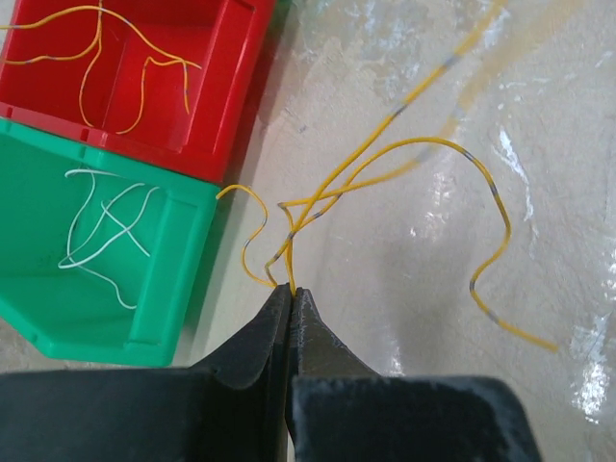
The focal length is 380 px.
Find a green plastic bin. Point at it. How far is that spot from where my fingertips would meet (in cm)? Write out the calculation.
Where the fingertips would meet: at (293, 296), depth ≈ 14.8 cm
Green plastic bin: at (71, 315), depth ≈ 24.2 cm
Ahead = object depth - fingertip depth = 24.2 - 14.8 = 9.4 cm
Right of the fingertips ≈ -15.0 cm
Down from the fingertips ≈ 2.9 cm
Total distance = sqrt(ahead^2 + right^2 + down^2) = sqrt(9.4^2 + (-15.0)^2 + 2.9^2) = 17.9 cm
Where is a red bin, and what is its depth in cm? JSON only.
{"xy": [217, 34], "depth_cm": 21.4}
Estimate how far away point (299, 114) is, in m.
0.24
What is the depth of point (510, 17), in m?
0.19
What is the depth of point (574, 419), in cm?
16.2
